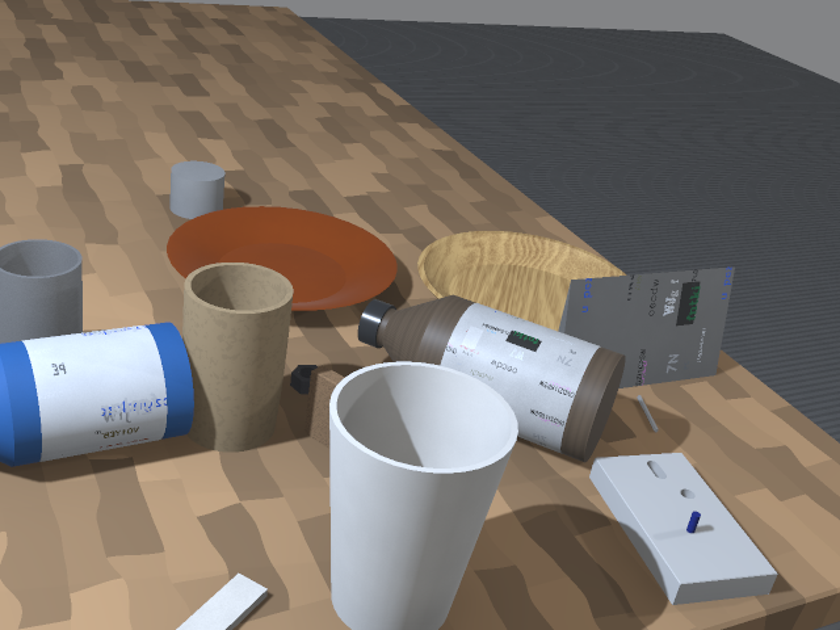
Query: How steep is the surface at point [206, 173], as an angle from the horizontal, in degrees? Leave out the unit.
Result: 1
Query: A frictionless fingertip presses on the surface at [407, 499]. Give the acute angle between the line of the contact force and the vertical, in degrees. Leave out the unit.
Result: 84
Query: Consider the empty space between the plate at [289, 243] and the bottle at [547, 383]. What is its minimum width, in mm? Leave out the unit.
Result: 40
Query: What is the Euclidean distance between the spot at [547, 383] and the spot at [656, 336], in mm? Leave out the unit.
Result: 148
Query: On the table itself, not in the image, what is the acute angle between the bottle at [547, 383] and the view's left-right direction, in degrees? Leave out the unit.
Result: 25
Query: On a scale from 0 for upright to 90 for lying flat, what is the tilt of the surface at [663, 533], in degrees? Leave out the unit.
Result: 90
